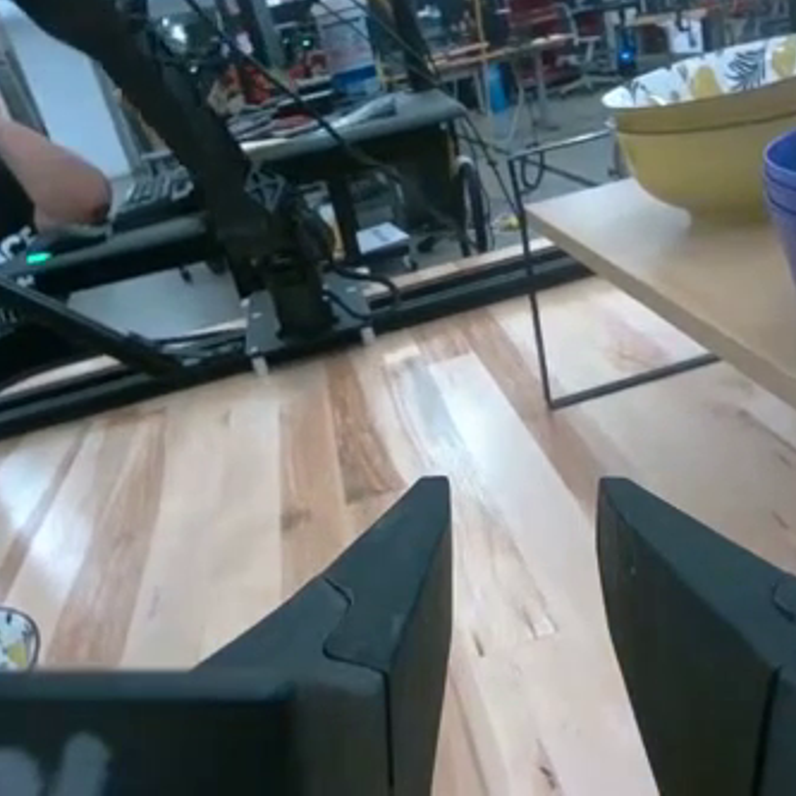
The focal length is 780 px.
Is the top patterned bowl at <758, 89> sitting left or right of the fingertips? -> right
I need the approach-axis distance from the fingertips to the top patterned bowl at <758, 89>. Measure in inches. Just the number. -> 9.4
